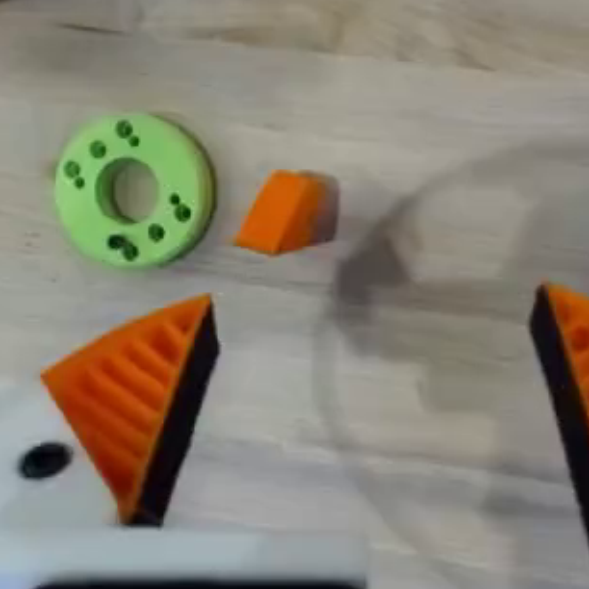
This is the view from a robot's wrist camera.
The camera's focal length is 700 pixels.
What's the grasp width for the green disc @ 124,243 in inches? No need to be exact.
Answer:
4
